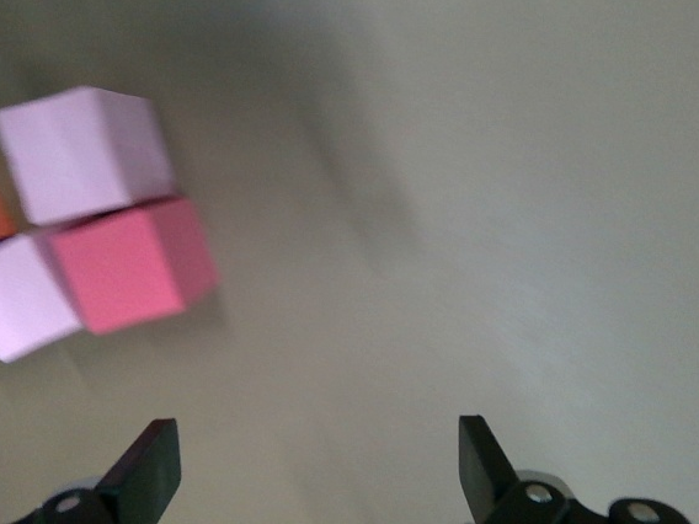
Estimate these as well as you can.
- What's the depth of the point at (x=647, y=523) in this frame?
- I'd say 9.2 cm.
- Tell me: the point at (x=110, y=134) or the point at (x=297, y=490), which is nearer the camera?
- The point at (x=110, y=134), by the look of it.
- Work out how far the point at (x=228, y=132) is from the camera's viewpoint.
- The point at (x=228, y=132) sits about 30.0 cm away.
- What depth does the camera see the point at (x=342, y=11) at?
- 27.6 cm from the camera.
